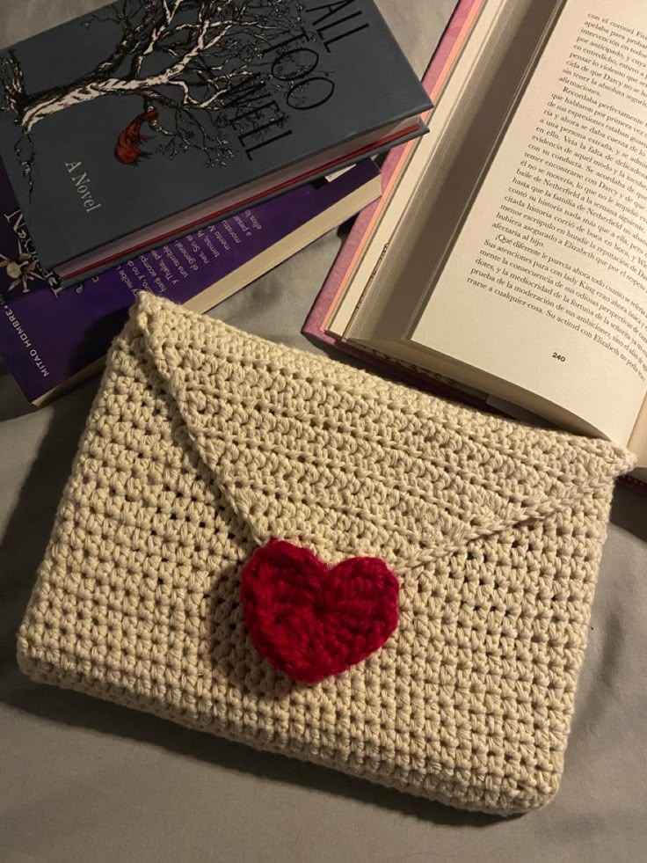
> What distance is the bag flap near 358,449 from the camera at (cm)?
The depth is 45.0 cm.
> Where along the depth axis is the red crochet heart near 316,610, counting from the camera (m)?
0.427 m or so.
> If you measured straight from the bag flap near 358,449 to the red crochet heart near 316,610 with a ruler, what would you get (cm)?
Straight line: 7.6 cm.
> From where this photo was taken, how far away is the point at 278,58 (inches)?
I'd estimate 18.9 in.
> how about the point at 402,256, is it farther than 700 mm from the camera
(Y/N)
N
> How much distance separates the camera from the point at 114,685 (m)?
0.437 m, roughly.
